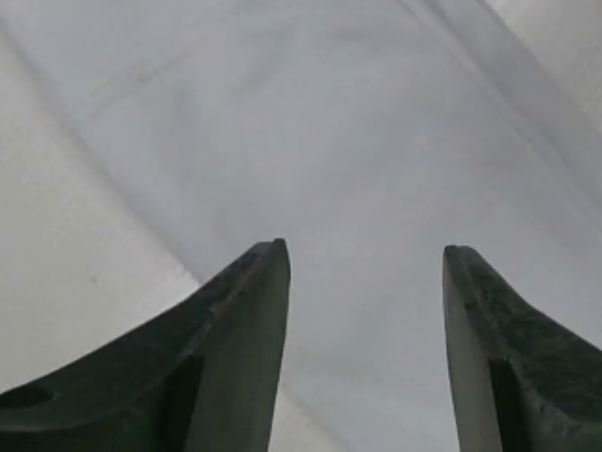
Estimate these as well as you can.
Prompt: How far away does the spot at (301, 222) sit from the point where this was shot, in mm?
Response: Roughly 312 millimetres.

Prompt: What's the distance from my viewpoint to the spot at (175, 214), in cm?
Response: It's 31.9 centimetres away.

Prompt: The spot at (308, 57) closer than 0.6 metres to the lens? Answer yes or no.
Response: Yes.

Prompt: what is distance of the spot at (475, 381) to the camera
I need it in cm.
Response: That's 9.2 centimetres.

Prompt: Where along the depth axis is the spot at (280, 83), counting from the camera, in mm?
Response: It's about 307 millimetres away.

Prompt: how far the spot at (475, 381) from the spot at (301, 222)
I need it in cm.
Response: approx 22.2 centimetres

